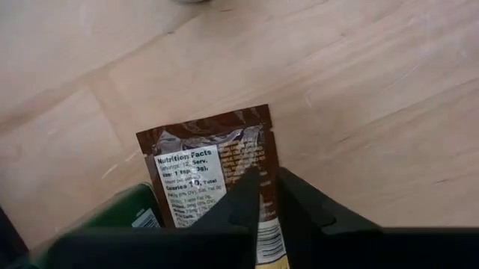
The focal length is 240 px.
As viewed by the camera, the gripper fingers sit, relative to the nutrition label, on the right.
To line up with the gripper, the brown packet should be shifted sideways, as seen in the image, to the right.
